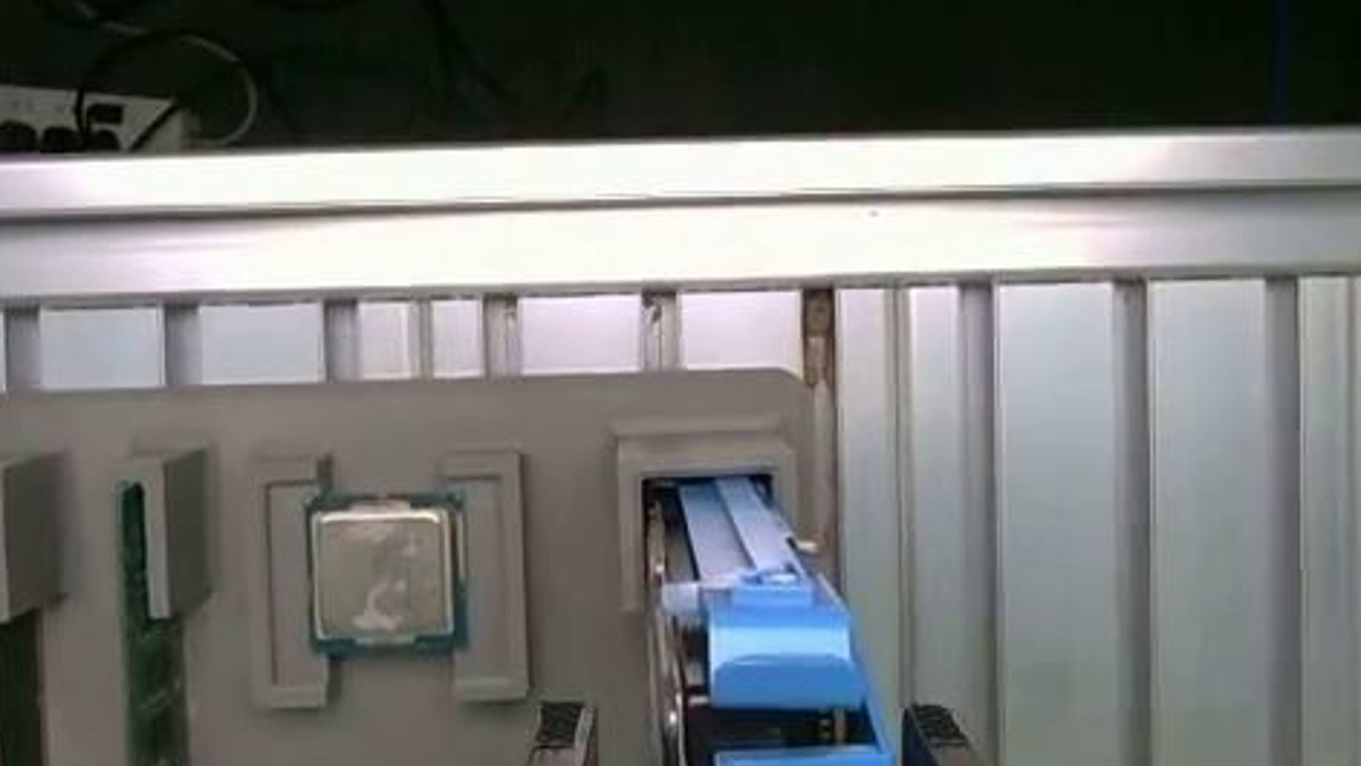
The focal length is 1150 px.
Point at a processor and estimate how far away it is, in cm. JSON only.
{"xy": [385, 573], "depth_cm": 26.5}
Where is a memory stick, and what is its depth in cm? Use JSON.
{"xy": [143, 666], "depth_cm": 25.4}
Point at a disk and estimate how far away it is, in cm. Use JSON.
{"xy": [798, 752], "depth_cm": 13.1}
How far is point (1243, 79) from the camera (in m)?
1.13
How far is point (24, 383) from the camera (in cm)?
28.2
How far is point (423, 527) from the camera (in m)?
0.26
